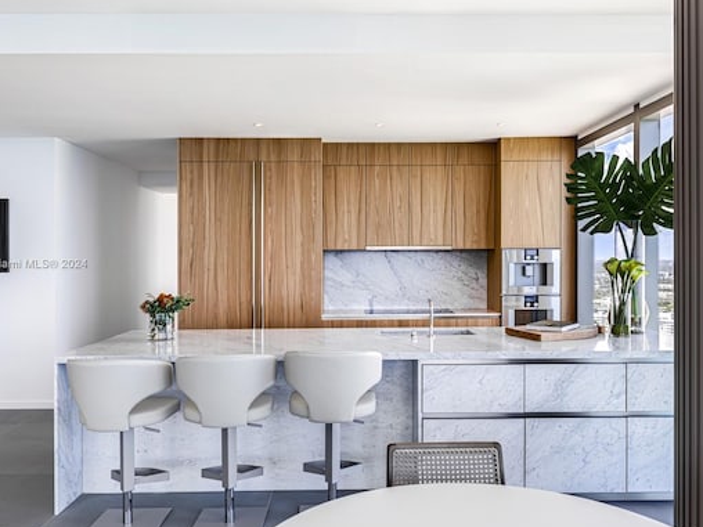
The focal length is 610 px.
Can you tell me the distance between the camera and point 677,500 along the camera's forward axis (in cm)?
176

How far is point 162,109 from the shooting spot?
15.1ft

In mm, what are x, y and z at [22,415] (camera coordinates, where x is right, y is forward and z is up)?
(-2983, 5508, -1382)

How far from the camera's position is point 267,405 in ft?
10.2

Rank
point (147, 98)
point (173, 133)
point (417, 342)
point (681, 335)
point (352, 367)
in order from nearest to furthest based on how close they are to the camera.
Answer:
1. point (681, 335)
2. point (352, 367)
3. point (417, 342)
4. point (147, 98)
5. point (173, 133)

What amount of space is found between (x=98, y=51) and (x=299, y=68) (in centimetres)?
112

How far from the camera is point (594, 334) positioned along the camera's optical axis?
3722 mm

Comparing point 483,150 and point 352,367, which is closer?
point 352,367

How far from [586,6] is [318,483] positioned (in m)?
3.07

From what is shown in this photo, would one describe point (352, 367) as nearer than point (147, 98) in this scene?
Yes

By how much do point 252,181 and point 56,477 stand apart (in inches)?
125

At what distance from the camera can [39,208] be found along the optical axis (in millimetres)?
5801

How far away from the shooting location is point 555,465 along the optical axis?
10.8 feet

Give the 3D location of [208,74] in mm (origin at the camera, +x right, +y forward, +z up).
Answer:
(-880, 3729, 1165)

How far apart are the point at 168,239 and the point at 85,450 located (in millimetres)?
6548

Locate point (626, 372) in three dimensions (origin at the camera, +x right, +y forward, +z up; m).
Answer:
(1.50, 3.30, -0.60)

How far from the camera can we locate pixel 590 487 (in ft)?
10.8

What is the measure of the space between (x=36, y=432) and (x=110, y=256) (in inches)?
102

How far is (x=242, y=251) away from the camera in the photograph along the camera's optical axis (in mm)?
5733

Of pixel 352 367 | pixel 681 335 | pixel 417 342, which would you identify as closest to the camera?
pixel 681 335

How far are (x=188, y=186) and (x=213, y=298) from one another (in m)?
1.08

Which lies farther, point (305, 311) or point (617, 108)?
point (305, 311)

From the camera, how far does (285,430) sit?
355 centimetres
